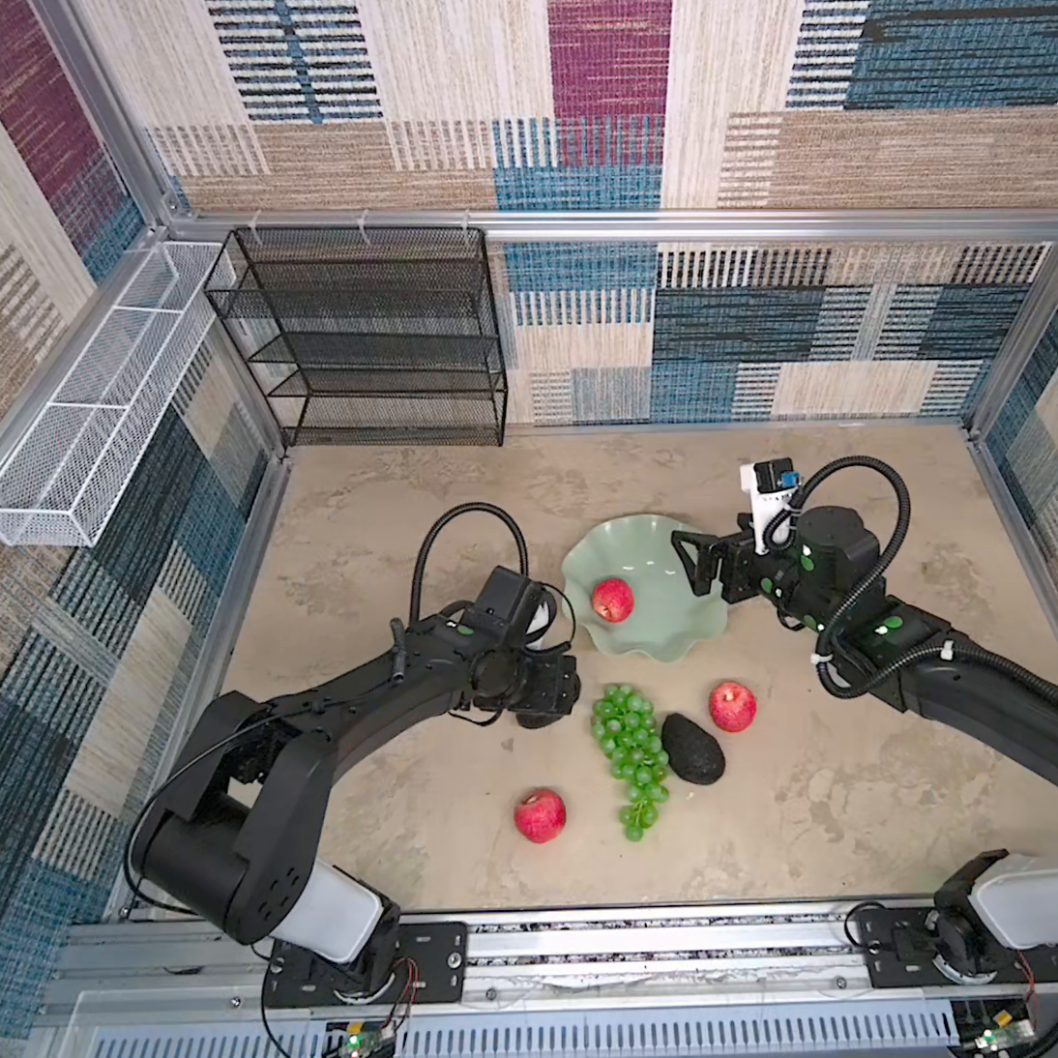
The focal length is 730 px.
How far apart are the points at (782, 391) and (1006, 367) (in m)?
0.346
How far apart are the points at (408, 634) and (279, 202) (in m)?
0.642
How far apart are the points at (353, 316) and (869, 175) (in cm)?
74.5
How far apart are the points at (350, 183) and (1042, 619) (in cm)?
108.3
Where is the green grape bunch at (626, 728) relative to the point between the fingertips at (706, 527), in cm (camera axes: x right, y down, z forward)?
-9.0, 23.9, 3.8
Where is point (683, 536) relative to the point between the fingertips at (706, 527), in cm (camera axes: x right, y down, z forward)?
-3.2, 0.7, -5.1
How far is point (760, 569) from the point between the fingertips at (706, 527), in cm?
11.4
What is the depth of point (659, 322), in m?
1.121
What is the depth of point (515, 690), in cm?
77.7
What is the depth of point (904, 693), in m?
0.600
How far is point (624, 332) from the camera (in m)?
1.132
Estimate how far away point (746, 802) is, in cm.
85.2
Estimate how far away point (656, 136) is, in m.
0.893
